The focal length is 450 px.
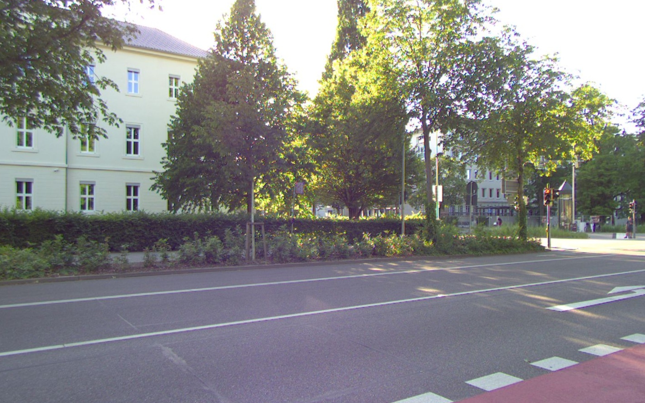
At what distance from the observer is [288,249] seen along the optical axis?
16179 millimetres

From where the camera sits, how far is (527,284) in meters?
9.74

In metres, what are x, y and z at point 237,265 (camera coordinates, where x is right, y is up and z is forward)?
(-2.57, -1.85, 13.32)

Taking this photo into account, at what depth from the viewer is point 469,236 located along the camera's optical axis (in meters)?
20.9

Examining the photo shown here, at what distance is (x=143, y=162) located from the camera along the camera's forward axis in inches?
1255

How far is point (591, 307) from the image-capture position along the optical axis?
300 inches

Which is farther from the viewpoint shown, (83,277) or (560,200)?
(560,200)

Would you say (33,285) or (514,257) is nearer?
(33,285)

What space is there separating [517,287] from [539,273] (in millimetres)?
2792

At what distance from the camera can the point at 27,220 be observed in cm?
1512

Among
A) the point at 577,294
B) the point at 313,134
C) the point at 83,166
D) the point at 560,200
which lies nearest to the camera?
the point at 577,294

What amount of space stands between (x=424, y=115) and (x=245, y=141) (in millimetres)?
8434

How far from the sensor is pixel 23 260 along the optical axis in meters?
10.6

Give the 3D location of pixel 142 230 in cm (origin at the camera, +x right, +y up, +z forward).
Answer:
(-732, -111, 1760)

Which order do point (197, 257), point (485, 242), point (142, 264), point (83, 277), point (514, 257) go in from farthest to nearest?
point (485, 242), point (514, 257), point (197, 257), point (142, 264), point (83, 277)

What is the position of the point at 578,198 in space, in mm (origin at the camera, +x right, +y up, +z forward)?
(31877, 367, 59777)

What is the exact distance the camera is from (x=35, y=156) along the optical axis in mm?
27550

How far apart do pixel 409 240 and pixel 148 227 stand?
1063 centimetres

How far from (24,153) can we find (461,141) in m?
26.7

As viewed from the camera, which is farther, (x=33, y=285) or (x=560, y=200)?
(x=560, y=200)

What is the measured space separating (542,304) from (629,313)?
1119 mm

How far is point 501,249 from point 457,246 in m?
2.82

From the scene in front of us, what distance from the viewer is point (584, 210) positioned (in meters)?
61.3
